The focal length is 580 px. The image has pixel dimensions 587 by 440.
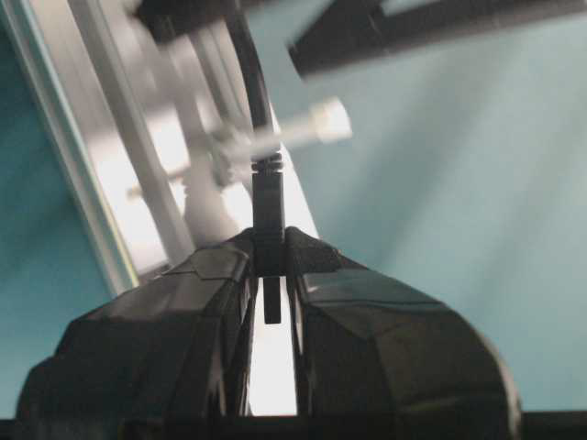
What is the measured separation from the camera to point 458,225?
25.6cm

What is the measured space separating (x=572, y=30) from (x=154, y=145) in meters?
0.254

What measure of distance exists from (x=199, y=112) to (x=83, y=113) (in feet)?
0.104

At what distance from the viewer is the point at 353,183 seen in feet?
0.749

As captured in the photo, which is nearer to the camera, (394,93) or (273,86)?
(273,86)

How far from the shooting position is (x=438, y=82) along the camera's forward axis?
0.258m

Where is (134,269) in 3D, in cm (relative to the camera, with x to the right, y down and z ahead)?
(-3.8, 1.6, 15.0)

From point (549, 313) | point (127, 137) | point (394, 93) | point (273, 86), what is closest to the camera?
point (127, 137)

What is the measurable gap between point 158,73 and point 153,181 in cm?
2.9

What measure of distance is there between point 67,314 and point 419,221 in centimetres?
14.3

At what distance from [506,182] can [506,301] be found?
0.179ft

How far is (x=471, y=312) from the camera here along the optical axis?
255mm

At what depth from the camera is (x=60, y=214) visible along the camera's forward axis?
171 mm

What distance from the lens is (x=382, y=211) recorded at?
23.5 centimetres

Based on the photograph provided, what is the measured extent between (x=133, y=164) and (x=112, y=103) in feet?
0.055

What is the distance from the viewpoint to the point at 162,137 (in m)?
0.159

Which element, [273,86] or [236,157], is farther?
[273,86]

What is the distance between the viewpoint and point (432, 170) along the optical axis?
251mm

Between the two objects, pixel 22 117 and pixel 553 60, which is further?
pixel 553 60

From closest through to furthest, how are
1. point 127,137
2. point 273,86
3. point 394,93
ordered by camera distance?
1. point 127,137
2. point 273,86
3. point 394,93

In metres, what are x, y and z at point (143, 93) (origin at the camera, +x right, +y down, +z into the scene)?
(-0.037, -0.030, 0.158)

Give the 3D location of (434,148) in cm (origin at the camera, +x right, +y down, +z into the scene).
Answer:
(6.4, -2.4, 25.3)

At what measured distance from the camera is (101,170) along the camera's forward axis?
0.150 metres
